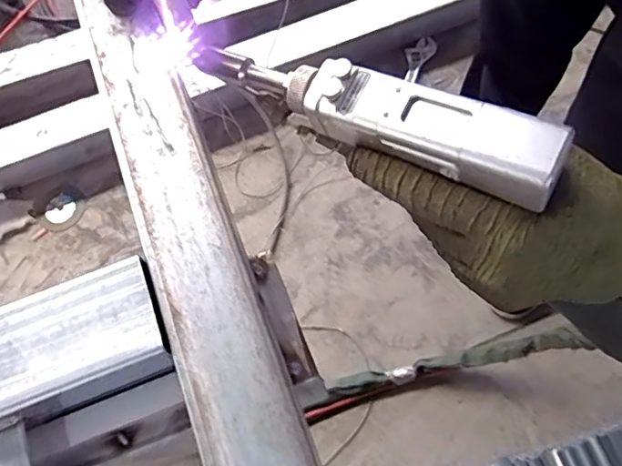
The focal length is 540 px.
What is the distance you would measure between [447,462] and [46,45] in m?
1.261

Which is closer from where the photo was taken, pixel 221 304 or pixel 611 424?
pixel 221 304

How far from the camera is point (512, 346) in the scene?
92.4cm

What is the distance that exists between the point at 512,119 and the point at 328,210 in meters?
0.925

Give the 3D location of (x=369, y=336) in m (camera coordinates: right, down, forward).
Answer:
(0.115, 0.203, 1.062)

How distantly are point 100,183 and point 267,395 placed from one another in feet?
3.690

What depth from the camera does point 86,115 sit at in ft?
3.972

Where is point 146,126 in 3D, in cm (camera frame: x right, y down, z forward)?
(-8.9, -5.8, 29.2)

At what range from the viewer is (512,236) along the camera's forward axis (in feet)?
0.902

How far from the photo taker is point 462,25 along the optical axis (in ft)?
4.269

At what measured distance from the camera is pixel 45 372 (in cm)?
24.4

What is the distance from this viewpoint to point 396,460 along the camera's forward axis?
3.141 ft

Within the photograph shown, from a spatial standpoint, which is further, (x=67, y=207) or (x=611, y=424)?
(x=67, y=207)

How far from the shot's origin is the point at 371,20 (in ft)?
4.080

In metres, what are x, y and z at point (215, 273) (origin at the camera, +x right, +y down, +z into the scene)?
(-0.046, 0.019, 0.258)

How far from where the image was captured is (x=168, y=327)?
9.86 inches

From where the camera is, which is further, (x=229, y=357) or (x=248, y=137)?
(x=248, y=137)

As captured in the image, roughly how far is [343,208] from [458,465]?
1.798 ft

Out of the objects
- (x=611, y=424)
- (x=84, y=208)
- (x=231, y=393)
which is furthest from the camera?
(x=84, y=208)

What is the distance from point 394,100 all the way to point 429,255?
850 mm

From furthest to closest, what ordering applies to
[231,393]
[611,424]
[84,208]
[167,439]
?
[84,208] > [611,424] > [167,439] > [231,393]

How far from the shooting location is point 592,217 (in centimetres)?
28.0

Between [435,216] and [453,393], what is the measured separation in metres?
0.803
